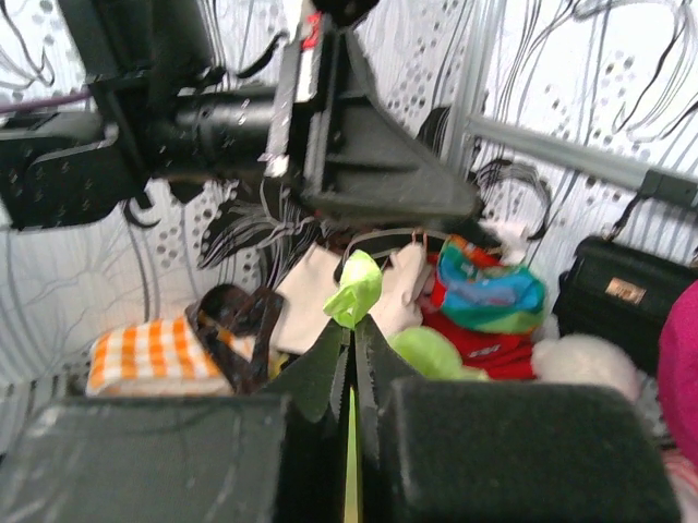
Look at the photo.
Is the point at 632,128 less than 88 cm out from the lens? Yep
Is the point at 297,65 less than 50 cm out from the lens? Yep
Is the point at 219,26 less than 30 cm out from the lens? Nope
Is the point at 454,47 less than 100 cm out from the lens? Yep
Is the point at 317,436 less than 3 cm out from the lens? Nope
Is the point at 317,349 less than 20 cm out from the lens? Yep
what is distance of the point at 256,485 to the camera 3.0 cm
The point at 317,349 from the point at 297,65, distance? 13.7 cm
